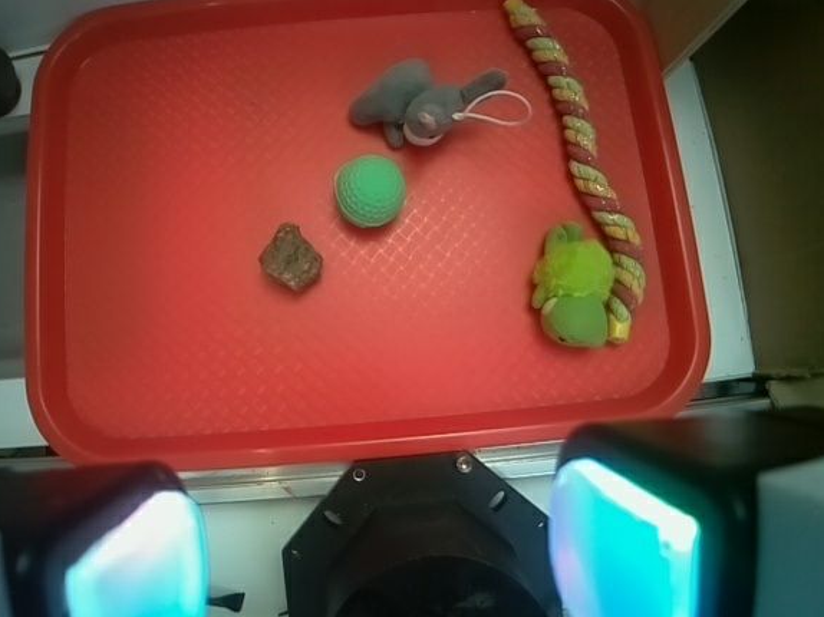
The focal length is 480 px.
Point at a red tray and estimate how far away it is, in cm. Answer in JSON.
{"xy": [191, 383], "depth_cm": 28.8}
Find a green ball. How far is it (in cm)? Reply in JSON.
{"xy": [371, 190], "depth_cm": 26.3}
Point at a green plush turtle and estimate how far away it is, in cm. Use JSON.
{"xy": [573, 283], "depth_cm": 26.5}
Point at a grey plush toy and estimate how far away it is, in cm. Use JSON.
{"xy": [415, 104], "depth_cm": 26.8}
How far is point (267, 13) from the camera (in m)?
0.306
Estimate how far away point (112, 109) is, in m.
0.303
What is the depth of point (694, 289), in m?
0.284
